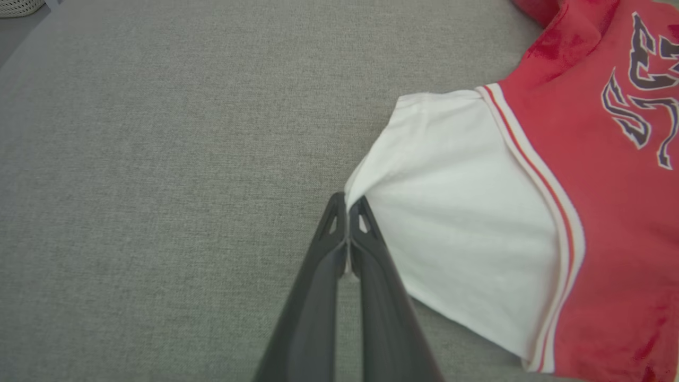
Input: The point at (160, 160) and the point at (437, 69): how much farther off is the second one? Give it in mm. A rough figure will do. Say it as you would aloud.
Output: Thirty-three millimetres
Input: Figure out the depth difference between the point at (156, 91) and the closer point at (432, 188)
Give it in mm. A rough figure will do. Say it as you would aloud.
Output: Forty-one millimetres
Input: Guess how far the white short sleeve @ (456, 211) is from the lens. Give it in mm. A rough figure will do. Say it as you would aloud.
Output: One hundred thirty-eight millimetres
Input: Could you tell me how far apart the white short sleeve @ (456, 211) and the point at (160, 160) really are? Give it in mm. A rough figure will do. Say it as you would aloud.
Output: One hundred seventy-eight millimetres
